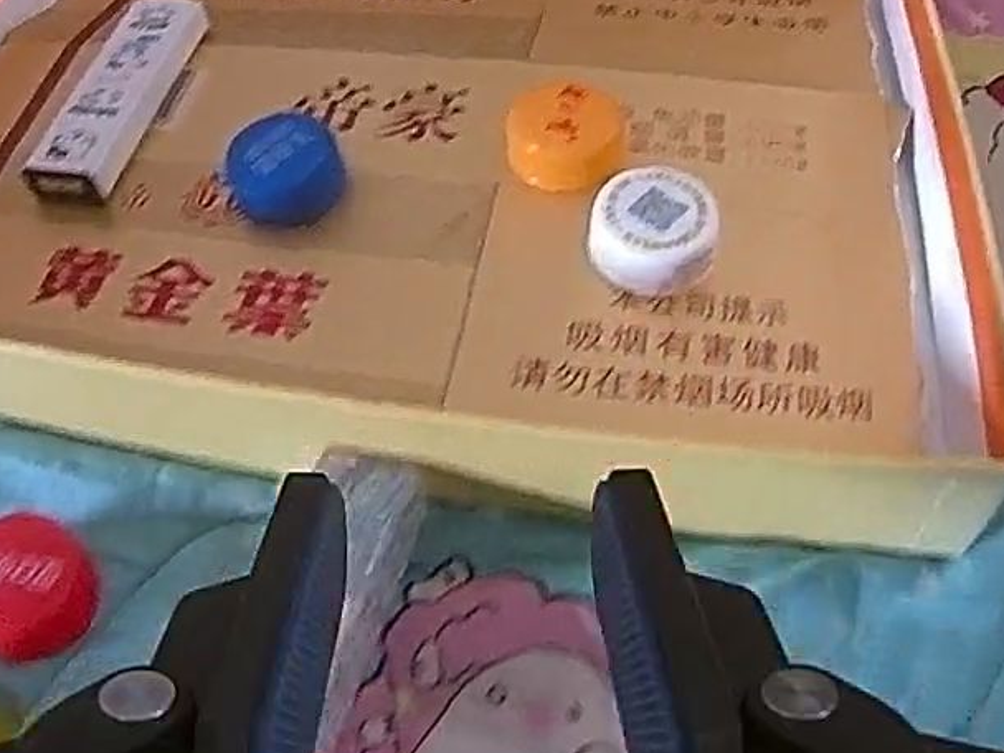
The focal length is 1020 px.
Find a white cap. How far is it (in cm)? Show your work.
Location: (648, 222)
Edge pixels: (588, 232), (719, 232)
Span in pixels = 719 - 588 = 131 px
Actual span ≈ 3.0 cm
Distance = focal length × actual span / span in pixels = 1020 × 3.0 / 131 = 23.4 cm
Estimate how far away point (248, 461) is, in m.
0.199
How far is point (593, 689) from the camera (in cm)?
16.6
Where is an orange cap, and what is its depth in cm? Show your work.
Location: (565, 132)
Edge pixels: (507, 137), (625, 137)
Span in pixels = 625 - 507 = 118 px
Actual span ≈ 2.9 cm
Distance = focal length × actual span / span in pixels = 1020 × 2.9 / 118 = 25.1 cm
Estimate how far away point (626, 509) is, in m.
0.111
